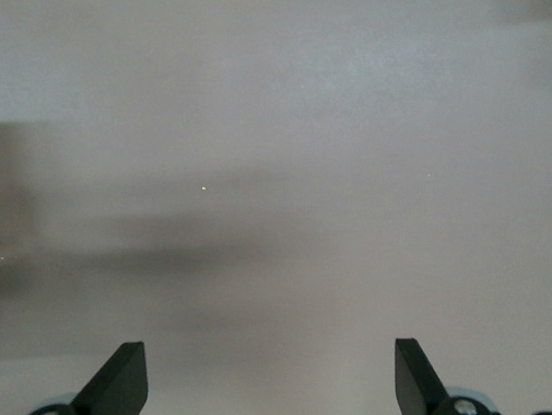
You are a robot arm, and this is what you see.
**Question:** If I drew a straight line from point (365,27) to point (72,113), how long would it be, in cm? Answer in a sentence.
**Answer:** The distance is about 40.5cm.

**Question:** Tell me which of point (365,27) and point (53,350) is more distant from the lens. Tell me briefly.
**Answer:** Probably point (53,350).

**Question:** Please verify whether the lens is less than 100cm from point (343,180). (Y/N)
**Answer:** Y

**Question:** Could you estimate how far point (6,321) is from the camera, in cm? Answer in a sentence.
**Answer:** The camera is 64.9cm from point (6,321).

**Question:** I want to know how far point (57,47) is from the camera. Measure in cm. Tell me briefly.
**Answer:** Roughly 56.0cm.

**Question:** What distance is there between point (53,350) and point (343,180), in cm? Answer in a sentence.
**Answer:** I get 50.2cm.

